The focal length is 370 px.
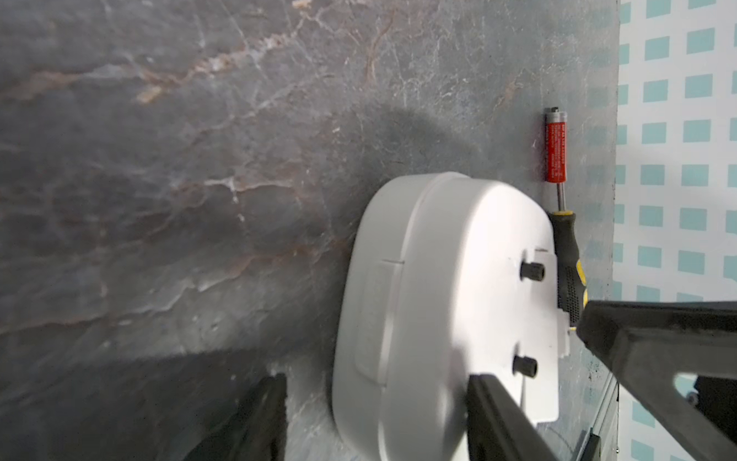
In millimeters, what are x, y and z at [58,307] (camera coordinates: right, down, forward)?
(-54, 12, 66)

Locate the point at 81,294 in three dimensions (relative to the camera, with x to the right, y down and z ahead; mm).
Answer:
(-52, 10, 68)

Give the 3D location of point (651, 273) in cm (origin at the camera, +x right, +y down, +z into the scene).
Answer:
(43.2, 5.8, 57.4)

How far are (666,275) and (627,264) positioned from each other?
49 mm

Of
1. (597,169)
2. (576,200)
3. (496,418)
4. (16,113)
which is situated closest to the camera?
(16,113)

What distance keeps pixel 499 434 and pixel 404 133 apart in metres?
0.09

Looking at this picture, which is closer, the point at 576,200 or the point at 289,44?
the point at 289,44

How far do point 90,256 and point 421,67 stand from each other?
0.398ft

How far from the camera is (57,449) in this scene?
0.07 meters

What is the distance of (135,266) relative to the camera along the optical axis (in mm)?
74

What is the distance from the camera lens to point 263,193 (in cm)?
9.4

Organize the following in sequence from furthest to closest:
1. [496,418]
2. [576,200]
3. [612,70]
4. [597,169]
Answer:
[612,70] > [597,169] > [576,200] > [496,418]

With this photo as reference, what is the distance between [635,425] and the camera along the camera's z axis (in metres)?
0.63

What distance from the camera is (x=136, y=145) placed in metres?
0.07

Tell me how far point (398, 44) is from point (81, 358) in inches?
4.76

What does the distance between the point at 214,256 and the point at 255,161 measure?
2.3cm

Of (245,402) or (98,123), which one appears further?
(245,402)

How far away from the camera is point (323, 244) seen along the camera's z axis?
4.40 inches

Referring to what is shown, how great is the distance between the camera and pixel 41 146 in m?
0.06

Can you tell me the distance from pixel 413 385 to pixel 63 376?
0.07 m

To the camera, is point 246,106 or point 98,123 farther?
point 246,106

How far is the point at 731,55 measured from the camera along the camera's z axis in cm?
48.5

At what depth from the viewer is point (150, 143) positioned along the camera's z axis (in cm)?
7.3
